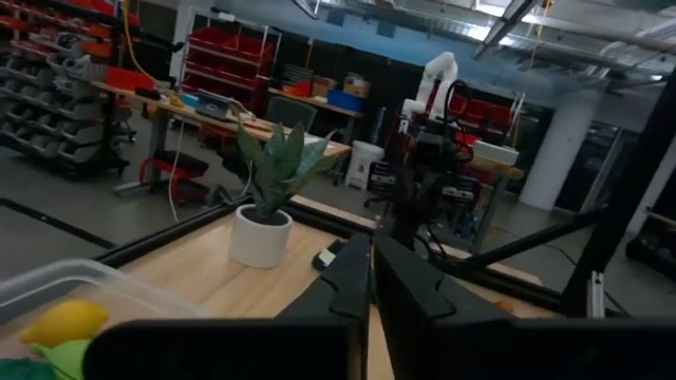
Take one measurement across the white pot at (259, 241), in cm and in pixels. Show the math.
True span ≈ 9.2 cm
Edge pixels: (231, 231), (286, 243)
Span in pixels = √((286 - 231)² + (243 - 231)²) = 56 px
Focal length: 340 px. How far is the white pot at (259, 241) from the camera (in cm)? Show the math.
Depth = focal length × true span / span in pixels = 340 × 9.2 / 56 = 55.9 cm
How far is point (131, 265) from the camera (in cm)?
47.7
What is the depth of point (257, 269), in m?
0.56
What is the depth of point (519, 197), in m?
5.28
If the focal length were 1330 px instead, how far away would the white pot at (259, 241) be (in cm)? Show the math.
Depth = focal length × true span / span in pixels = 1330 × 9.2 / 56 = 218.5 cm
